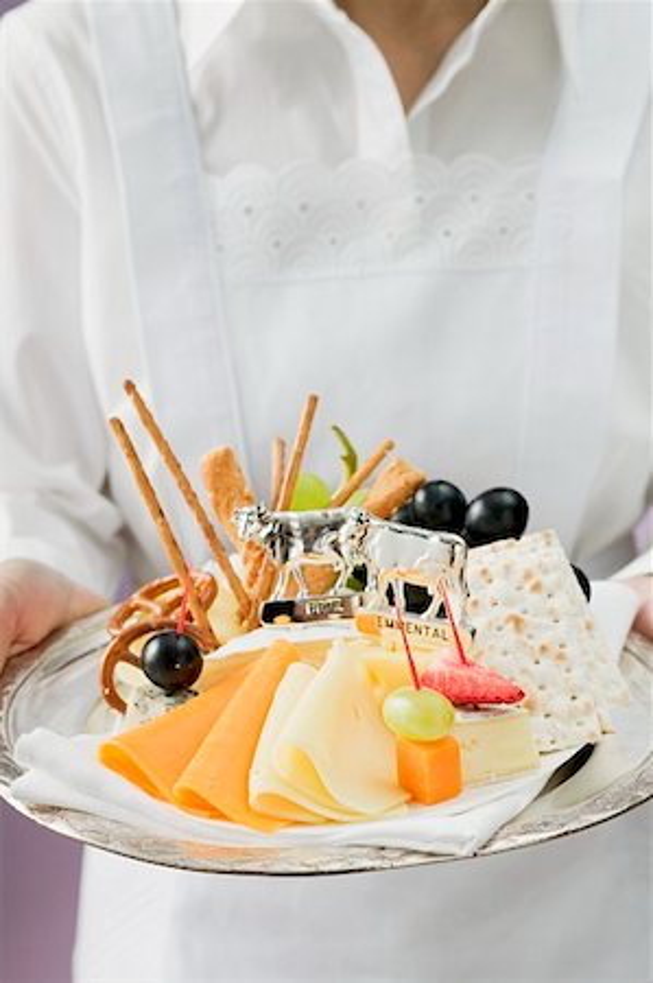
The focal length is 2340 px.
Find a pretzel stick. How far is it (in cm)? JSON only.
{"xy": [188, 496], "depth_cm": 91.3}
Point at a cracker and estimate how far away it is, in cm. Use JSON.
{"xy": [542, 638], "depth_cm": 86.8}
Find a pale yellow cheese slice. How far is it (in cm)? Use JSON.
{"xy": [339, 741], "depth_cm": 80.1}
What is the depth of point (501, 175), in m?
1.052
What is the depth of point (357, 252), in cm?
105.2
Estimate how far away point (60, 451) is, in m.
1.064
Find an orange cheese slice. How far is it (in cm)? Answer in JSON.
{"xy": [236, 745], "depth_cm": 80.6}
